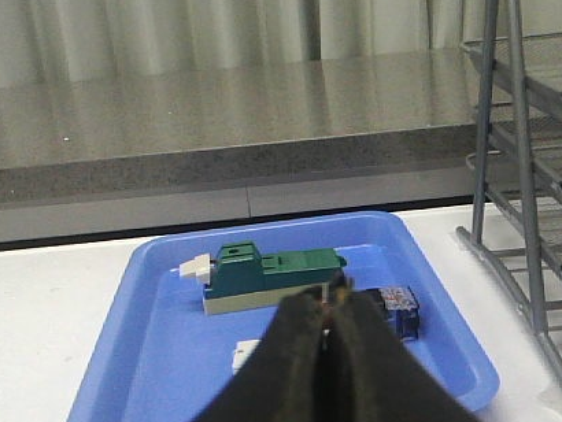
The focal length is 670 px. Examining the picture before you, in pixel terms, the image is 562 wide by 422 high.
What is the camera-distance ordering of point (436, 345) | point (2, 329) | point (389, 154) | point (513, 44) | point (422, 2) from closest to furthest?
1. point (513, 44)
2. point (436, 345)
3. point (2, 329)
4. point (389, 154)
5. point (422, 2)

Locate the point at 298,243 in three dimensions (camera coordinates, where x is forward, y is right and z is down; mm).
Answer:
(675, 17, 32)

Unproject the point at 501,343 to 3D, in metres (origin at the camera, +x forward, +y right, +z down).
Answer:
(0.494, 0.163, 0.098)

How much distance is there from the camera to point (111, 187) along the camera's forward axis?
755mm

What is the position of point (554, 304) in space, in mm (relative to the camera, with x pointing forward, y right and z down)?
(502, 207, 71)

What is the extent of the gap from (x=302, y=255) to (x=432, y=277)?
120 mm

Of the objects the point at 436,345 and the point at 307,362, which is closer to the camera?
the point at 307,362

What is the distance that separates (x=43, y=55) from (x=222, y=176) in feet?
2.53

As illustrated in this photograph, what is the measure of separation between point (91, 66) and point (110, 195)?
0.66m

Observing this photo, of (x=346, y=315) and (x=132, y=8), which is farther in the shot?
(x=132, y=8)

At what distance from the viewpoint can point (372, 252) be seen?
65.7 cm

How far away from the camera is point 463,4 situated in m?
1.26

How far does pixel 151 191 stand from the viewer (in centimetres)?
75.7

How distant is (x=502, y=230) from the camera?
25.71 inches

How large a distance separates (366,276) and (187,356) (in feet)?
0.60

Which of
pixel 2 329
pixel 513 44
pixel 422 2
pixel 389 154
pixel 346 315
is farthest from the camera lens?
pixel 422 2

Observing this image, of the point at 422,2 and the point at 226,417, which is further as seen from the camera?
the point at 422,2

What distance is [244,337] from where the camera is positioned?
53.7 cm

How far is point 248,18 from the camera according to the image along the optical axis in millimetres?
1303

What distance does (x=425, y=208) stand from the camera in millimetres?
764

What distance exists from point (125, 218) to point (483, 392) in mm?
488

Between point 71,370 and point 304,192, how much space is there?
32.7cm

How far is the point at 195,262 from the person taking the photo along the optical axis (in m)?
0.59
